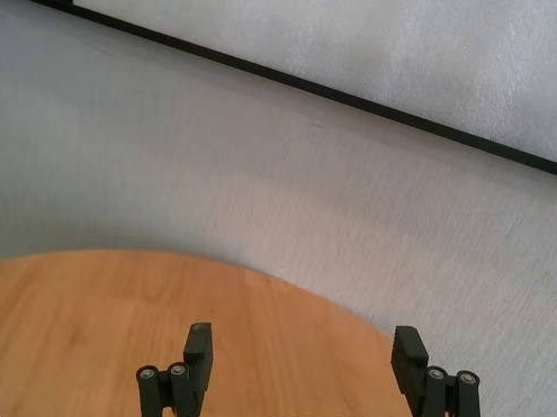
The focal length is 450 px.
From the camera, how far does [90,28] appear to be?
1.887 ft

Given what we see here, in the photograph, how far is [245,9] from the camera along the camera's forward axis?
47.5 cm

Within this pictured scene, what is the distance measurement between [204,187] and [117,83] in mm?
179

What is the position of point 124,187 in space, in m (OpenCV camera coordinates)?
(-0.219, -0.030, 0.628)

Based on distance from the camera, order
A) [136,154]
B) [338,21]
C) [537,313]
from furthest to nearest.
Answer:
[136,154] → [537,313] → [338,21]

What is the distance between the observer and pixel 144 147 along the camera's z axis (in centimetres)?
59.9

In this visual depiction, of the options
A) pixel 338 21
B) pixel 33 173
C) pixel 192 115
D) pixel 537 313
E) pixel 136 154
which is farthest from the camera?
pixel 33 173

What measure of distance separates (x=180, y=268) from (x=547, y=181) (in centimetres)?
41.3

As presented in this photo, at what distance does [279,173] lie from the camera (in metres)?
0.54

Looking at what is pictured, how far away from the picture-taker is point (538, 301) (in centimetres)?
48.2

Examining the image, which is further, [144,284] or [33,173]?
[33,173]

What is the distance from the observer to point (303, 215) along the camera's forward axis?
0.55 m

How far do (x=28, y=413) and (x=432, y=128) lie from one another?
1.396 ft

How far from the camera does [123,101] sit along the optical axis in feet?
1.94

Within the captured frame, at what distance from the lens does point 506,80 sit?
16.44 inches

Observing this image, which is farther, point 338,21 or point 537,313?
point 537,313

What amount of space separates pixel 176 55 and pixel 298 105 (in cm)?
16.7

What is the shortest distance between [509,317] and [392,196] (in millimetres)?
190

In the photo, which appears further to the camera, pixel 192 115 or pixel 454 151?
pixel 192 115

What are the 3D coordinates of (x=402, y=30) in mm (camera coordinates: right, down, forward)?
(121, -174, 437)

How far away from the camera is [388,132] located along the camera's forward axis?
19.23 inches

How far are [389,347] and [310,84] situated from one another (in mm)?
307

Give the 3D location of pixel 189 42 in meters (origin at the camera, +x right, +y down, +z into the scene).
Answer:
(-0.100, -0.187, 0.500)
